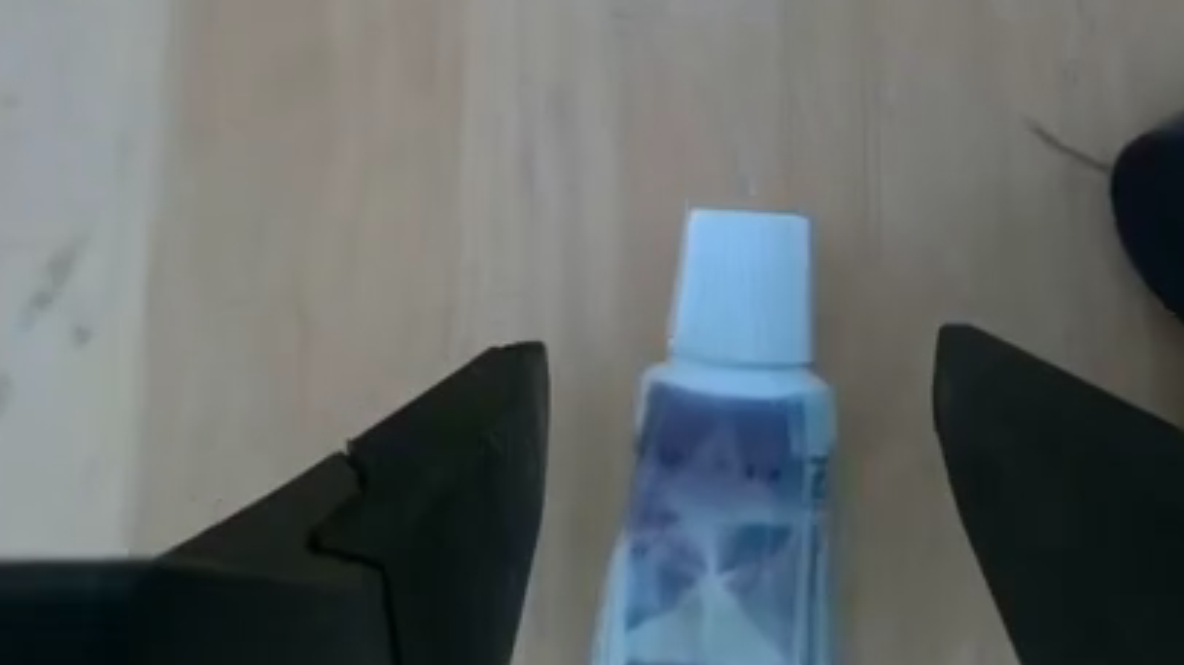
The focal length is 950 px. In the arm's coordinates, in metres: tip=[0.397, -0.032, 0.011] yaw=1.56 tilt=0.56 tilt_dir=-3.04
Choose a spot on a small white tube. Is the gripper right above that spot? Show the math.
Small white tube: at (733, 450)
Where the gripper would land: (736, 361)
Gap right in the picture: about -0.001 m
Gap up in the picture: about -0.010 m
Picture right, in the arm's axes = (cos(yaw), sin(yaw)) = (cos(1.56), sin(1.56)) = (0.011, 1.000)
Picture up, in the arm's axes = (-sin(yaw), cos(yaw)) = (-1.000, 0.011)
Move = gap right * picture right + gap up * picture up = -0.001 * (0.011, 1.000) + (-0.010) * (-1.000, 0.011) = (0.010, -0.001) m
Goal = tip + move = (0.397, -0.032) + (0.010, -0.001) = (0.407, -0.033) m
Length of the move = sqrt(0.010^2 + (-0.001)^2) = 0.010 m
Lined up (within 0.02 m)? 0.010 < 0.02, so yes
